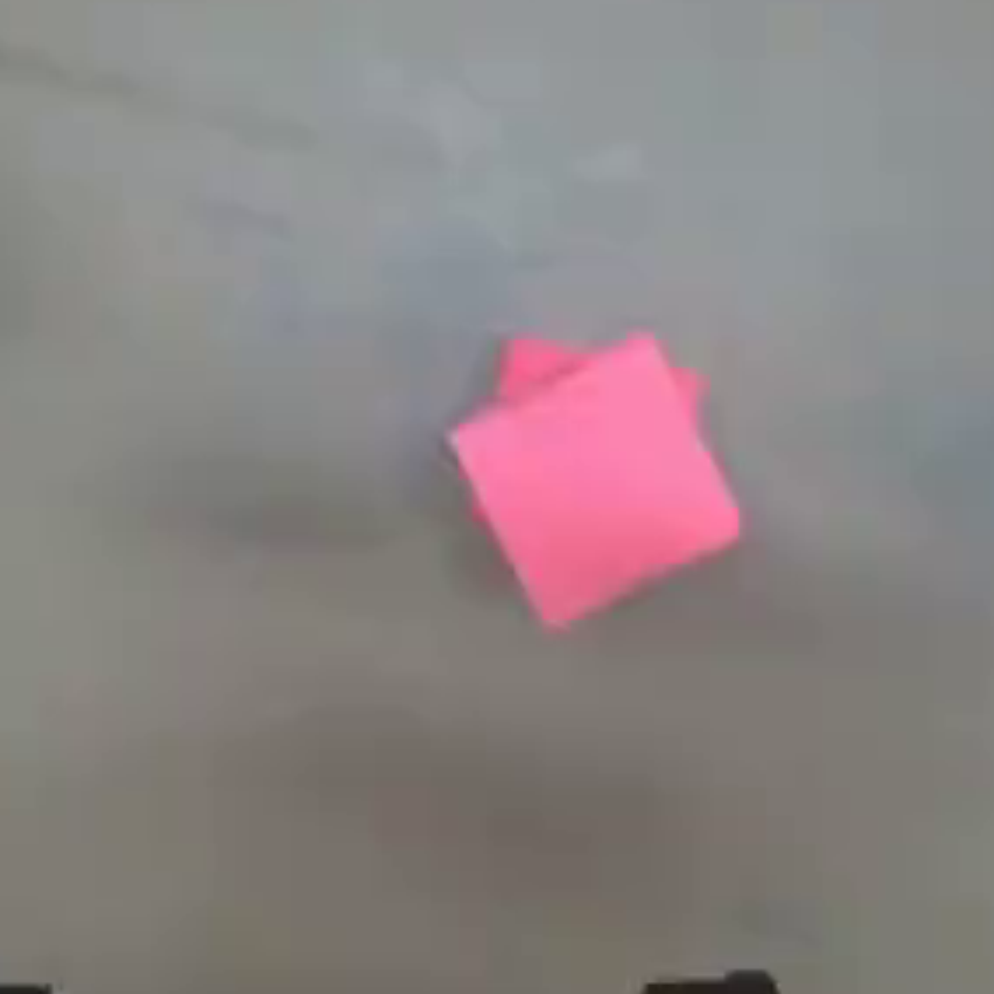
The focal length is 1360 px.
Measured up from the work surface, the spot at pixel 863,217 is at 0.0 centimeters.
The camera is 48.5 centimeters above the work surface.
